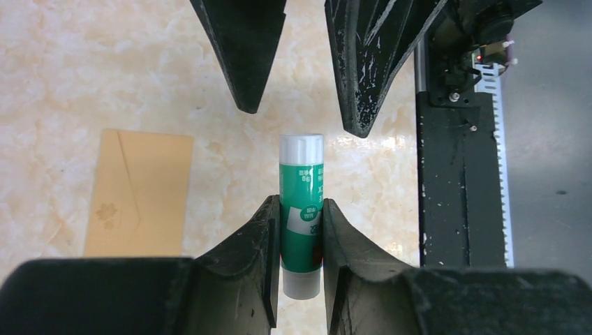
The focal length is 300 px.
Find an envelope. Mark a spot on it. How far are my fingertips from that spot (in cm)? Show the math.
Where the fingertips would meet: pixel (300, 206), depth: about 14.9 cm
Envelope: pixel (136, 220), depth: about 36.7 cm
Ahead = object depth - fingertip depth = 36.7 - 14.9 = 21.8 cm
Right of the fingertips: about -20.1 cm
Down from the fingertips: about 4.5 cm
Total distance = sqrt(ahead^2 + right^2 + down^2) = sqrt(21.8^2 + (-20.1)^2 + 4.5^2) = 30.0 cm
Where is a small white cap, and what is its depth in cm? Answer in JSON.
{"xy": [301, 283], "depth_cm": 13.2}
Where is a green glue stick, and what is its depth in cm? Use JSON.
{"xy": [301, 146], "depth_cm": 12.1}
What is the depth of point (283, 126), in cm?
40.9
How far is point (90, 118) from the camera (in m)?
0.381
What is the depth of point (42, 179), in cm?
36.3
